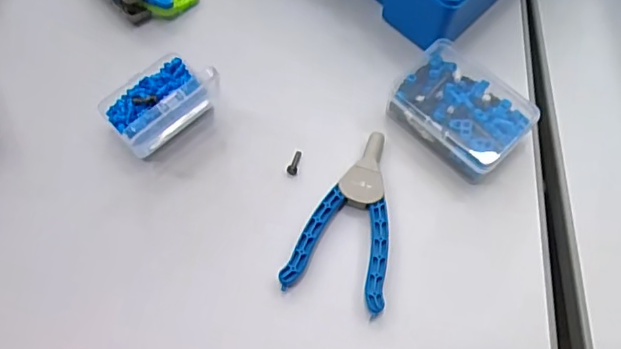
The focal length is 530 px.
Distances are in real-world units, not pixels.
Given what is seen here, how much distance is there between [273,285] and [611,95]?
0.30 meters

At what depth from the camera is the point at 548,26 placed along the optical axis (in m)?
0.45

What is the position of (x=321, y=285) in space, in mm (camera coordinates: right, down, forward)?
(8, 78, 372)

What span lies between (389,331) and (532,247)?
12.0cm

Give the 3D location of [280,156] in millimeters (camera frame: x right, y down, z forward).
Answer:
(-23, -13, 404)

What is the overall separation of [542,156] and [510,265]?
0.09 meters

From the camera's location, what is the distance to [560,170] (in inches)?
15.85

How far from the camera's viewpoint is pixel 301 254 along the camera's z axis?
1.193ft

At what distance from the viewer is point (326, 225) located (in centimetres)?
38.2

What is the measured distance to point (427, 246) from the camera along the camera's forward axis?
38.1cm

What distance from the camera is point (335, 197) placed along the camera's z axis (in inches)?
14.97

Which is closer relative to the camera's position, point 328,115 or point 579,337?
point 579,337

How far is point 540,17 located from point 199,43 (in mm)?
285

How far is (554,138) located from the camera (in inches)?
16.28

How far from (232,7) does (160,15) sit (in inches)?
2.37

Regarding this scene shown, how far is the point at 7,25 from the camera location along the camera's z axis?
450 mm

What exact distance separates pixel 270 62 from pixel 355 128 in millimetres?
92

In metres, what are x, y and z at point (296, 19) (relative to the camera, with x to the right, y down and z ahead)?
(-0.012, -0.133, 0.462)

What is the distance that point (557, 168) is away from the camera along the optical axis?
404 millimetres

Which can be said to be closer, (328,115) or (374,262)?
(374,262)

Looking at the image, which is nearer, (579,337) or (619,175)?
(579,337)
